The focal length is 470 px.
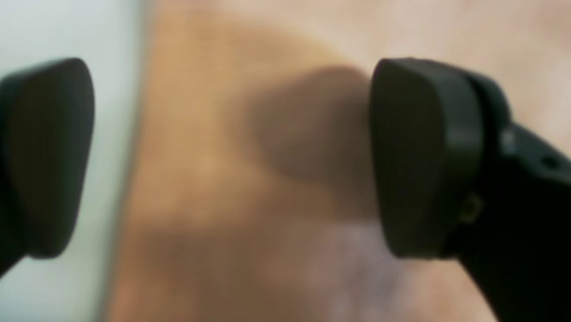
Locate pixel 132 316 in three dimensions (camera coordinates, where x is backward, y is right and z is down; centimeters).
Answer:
(-11.7, -3.9, 3.9)

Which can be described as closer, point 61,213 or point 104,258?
point 61,213

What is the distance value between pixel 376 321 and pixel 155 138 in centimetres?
7.4

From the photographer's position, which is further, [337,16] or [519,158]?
[337,16]

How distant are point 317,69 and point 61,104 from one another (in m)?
0.070

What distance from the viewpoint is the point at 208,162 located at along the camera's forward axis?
0.411ft

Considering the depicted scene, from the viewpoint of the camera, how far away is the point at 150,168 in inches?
4.90

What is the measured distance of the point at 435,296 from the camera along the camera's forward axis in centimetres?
12.1

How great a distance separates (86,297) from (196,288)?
28 millimetres

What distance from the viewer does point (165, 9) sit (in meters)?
0.133

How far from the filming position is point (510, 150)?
0.251 ft

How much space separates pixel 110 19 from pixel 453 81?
9.8 centimetres

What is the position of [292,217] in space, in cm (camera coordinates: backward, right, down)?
(-12.3, 0.2, 1.4)

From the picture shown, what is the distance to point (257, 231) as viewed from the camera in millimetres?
122

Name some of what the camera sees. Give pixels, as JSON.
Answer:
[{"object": "T-shirt", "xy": [459, 56]}]

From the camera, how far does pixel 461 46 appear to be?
136mm

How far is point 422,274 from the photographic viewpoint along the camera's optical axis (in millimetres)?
122
